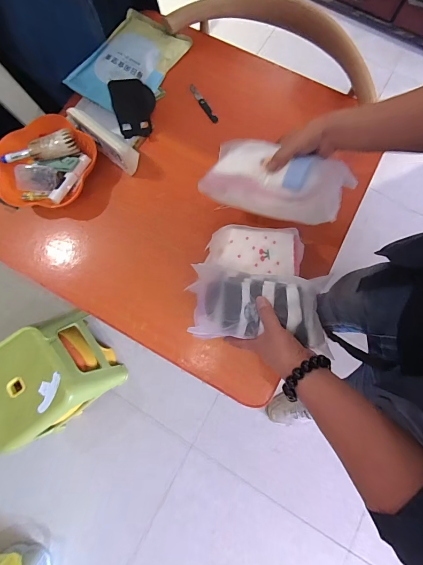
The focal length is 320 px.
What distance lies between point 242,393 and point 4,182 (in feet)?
1.93

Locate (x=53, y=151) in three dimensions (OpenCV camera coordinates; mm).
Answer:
(-300, -252, 574)

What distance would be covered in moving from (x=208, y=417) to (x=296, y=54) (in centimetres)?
117.7

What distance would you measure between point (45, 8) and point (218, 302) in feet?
1.94

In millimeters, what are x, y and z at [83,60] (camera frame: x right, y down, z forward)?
(-283, -490, 630)

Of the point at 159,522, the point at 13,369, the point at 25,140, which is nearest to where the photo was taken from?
the point at 25,140

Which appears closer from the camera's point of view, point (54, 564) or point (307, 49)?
point (307, 49)

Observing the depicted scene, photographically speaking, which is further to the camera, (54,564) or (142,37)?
(54,564)

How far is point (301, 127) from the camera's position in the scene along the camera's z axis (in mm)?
648

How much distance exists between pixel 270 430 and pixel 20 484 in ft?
2.89

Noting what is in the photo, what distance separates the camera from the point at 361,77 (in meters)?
0.65

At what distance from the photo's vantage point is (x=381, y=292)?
1.837ft

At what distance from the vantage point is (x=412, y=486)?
0.985 ft

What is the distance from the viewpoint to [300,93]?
0.64 meters

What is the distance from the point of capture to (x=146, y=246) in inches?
23.87

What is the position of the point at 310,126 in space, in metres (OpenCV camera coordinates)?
(0.149, -0.237, 0.436)

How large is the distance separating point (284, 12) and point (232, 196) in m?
0.46

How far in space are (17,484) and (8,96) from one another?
1.25 m

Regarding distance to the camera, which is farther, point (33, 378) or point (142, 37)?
point (33, 378)

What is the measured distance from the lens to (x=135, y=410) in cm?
121.9

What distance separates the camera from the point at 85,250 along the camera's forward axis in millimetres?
620

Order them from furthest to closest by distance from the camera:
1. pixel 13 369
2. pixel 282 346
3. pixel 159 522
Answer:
pixel 159 522
pixel 13 369
pixel 282 346

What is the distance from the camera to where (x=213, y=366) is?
596mm
